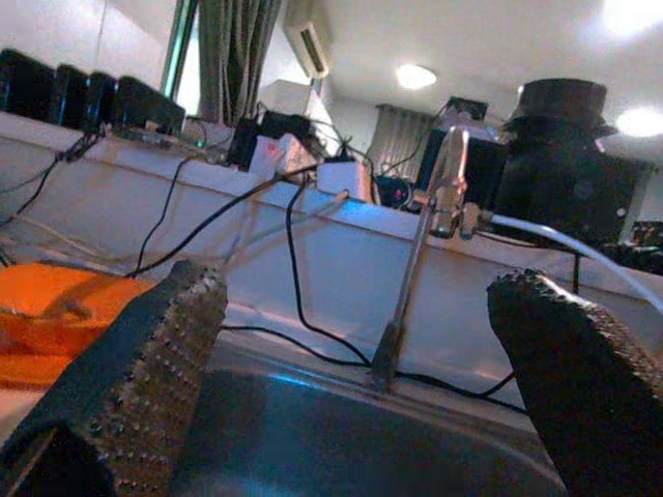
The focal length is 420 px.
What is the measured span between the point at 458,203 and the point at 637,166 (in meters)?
0.419

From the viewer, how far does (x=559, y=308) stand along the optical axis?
0.081 metres

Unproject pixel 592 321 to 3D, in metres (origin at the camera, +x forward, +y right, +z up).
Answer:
(0.075, 0.047, -0.013)

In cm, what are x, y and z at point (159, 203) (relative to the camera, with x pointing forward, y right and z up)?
(62.8, -26.0, 6.6)

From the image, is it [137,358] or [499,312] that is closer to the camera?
[137,358]

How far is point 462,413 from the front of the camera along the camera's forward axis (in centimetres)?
54.0

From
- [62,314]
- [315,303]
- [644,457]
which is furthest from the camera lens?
[315,303]

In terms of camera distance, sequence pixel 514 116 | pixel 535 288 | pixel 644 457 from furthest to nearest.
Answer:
pixel 514 116, pixel 535 288, pixel 644 457

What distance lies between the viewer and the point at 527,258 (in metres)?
0.551

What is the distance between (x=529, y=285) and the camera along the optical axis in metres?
0.091

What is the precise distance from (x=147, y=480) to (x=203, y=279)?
0.038 meters

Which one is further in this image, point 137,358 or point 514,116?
point 514,116

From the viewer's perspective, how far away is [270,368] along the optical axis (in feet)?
1.784

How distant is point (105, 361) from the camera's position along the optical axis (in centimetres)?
6.1

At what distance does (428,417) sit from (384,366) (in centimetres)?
8.0

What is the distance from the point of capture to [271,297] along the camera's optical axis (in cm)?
62.1

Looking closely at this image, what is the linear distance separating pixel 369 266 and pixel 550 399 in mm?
508

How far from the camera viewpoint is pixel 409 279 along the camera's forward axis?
544mm

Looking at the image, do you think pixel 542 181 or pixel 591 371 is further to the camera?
pixel 542 181

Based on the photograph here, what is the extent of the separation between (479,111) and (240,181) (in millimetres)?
488

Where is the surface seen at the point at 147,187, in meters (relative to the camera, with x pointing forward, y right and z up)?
(0.630, -0.278, 0.090)

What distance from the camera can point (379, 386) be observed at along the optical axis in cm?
55.5

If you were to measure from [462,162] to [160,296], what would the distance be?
1.129 feet
